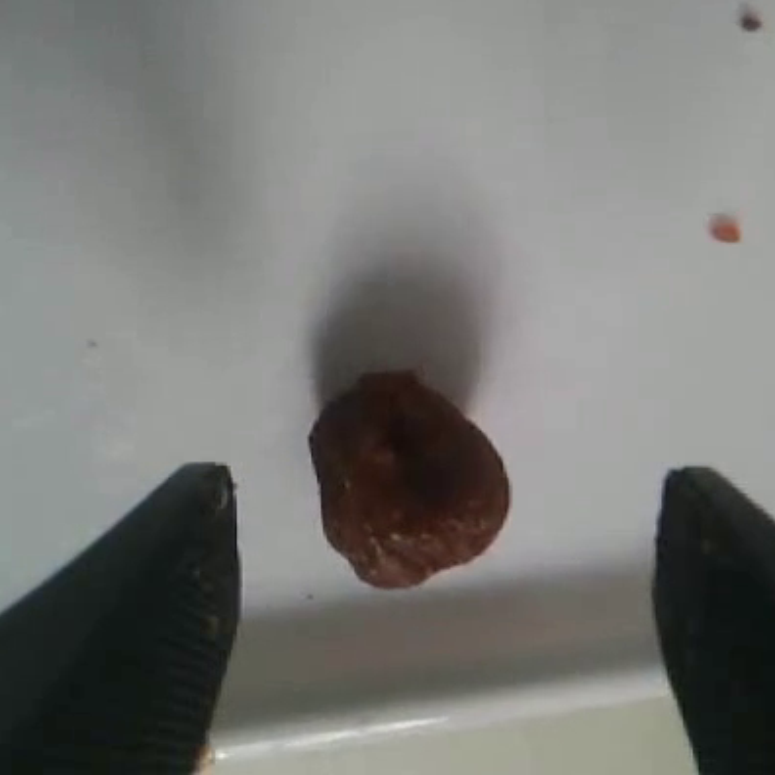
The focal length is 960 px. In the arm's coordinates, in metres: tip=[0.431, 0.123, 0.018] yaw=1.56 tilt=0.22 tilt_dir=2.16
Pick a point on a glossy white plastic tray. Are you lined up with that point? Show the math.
Glossy white plastic tray: at (257, 120)
Where the gripper would land: (424, 476)
Error right in the image ≈ -0.022 m
Error up in the image ≈ 0.047 m
Image right, in the arm's axes = (cos(yaw), sin(yaw)) = (cos(1.56), sin(1.56)) = (0.011, 1.000)
Image up, in the arm's axes = (-sin(yaw), cos(yaw)) = (-1.000, 0.011)
Move = error right · image right + error up · image up = -0.022 · (0.011, 1.000) + 0.047 · (-1.000, 0.011) = (-0.047, -0.021) m
Goal = tip + move = (0.431, 0.123) + (-0.047, -0.021) = (0.384, 0.102) m
Distance to move = √((-0.047)² + (-0.021)²) = 0.051 m
Lined up (within 0.02 m)? 0.051 ≥ 0.02, so no
